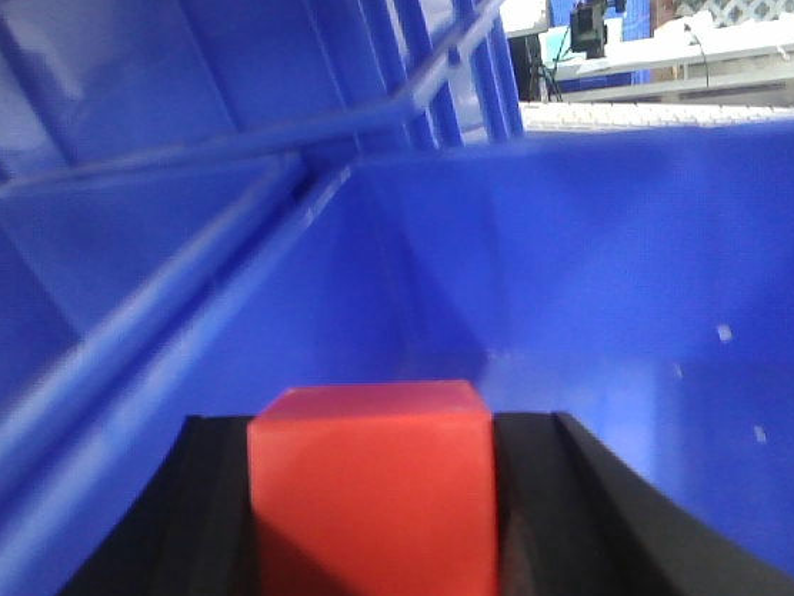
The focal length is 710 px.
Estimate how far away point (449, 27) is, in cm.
60.9
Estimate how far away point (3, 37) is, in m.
0.573
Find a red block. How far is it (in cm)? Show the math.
Position in the image: (373, 480)
Opposite edges: (256, 518), (494, 509)
Apparent size = √((494 - 256)² + (518 - 509)²) = 238 px
True size ≈ 3.3 cm
Distance = focal length × true size / apparent size = 710 × 3.3 / 238 = 9.8 cm
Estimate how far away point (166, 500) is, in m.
0.093
